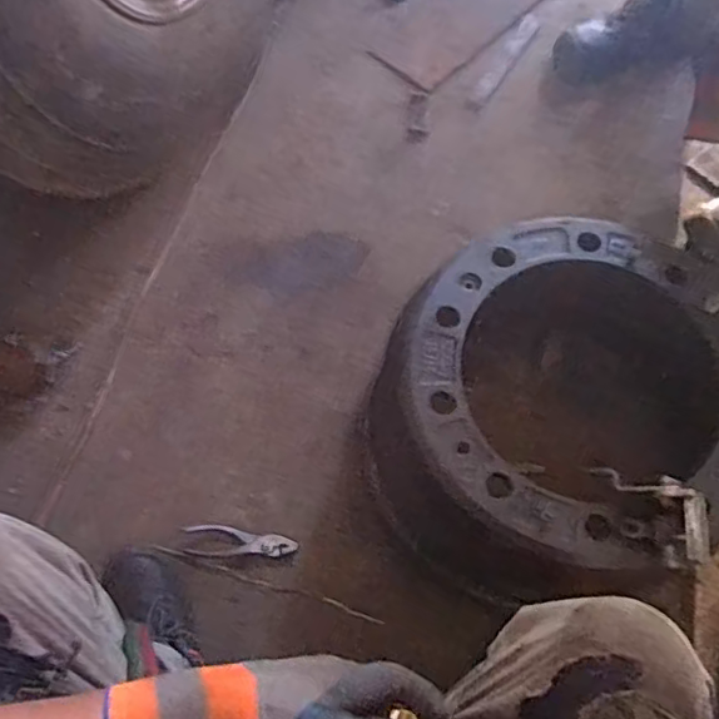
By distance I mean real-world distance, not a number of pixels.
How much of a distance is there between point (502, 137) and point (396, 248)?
0.300 meters

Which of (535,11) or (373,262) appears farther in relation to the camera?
(535,11)

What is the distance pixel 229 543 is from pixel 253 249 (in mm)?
471

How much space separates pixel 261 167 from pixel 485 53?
46.7 cm

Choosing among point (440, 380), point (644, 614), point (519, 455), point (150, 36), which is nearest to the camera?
point (644, 614)

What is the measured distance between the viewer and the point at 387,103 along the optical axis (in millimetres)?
1262

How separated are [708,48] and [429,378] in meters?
0.783

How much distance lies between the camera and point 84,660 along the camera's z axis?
0.515 m

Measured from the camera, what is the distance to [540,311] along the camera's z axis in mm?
986

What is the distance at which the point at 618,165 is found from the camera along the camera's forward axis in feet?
3.768

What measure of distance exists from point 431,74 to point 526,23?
210 mm

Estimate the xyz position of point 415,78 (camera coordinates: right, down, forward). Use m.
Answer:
(0.097, -0.494, 1.283)

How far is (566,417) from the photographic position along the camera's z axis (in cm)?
96.1

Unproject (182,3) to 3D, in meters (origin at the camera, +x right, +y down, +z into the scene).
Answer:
(-0.237, -0.473, 0.960)

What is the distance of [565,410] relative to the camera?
3.161 ft

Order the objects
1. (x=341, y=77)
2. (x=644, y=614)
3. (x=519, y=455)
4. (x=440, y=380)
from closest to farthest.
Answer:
(x=644, y=614), (x=440, y=380), (x=519, y=455), (x=341, y=77)

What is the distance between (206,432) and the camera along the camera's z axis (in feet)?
3.269

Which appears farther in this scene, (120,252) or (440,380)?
(120,252)

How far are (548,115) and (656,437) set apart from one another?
0.640m

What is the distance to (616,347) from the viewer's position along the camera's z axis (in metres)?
0.910

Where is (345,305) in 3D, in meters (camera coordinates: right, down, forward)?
(-0.023, -0.082, 1.085)

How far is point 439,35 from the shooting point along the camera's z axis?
1.312 meters

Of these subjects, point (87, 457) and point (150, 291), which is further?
point (150, 291)
